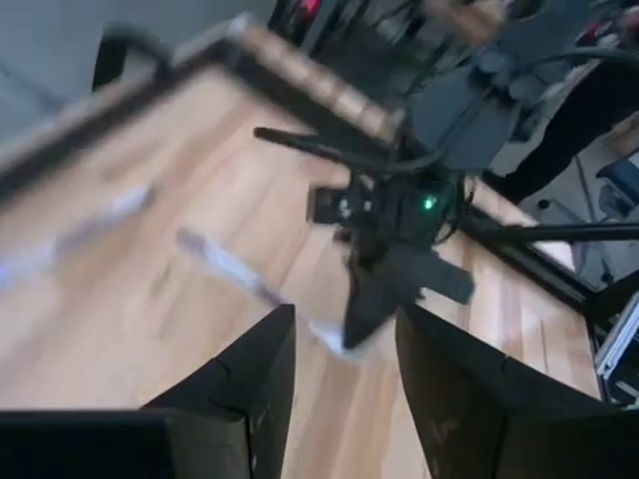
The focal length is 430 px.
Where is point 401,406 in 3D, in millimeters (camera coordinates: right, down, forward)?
(83, 169, 434)

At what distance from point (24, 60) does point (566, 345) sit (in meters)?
1.931

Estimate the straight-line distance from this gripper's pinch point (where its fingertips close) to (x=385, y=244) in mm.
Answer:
218

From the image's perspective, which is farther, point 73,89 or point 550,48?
point 73,89

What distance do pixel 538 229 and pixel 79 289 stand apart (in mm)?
614

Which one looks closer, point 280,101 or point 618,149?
point 280,101

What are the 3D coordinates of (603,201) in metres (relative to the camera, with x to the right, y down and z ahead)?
(1.685, -0.225, 2.568)

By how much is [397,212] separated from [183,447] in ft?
0.992

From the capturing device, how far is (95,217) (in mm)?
392

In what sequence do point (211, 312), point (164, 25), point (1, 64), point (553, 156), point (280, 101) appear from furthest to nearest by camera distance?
point (553, 156) → point (164, 25) → point (1, 64) → point (280, 101) → point (211, 312)

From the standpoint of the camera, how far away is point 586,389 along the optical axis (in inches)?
23.68

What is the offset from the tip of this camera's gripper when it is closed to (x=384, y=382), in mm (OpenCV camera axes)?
(58, 126, 331)

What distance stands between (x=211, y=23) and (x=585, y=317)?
2.357 meters

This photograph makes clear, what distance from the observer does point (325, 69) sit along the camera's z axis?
7.511 feet

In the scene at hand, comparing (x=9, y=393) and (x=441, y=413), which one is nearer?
(x=441, y=413)

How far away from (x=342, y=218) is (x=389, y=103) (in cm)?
227.0

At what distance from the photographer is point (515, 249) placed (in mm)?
702

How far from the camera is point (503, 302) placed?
62.9cm

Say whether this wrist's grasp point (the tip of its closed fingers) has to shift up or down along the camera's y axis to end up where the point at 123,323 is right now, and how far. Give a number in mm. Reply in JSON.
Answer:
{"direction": "down", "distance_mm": 49}

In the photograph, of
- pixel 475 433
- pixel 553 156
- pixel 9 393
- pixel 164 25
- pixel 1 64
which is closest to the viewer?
pixel 475 433

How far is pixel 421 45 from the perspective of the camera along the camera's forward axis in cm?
305.6

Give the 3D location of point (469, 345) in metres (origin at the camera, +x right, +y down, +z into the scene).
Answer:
(0.028, 0.020, 0.080)

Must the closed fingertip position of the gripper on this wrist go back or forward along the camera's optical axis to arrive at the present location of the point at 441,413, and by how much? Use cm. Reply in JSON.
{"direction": "back", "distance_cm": 3.0}

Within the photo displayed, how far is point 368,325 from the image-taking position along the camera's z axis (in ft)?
1.166

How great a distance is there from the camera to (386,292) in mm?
343

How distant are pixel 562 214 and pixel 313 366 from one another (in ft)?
10.192

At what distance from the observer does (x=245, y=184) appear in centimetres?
51.7
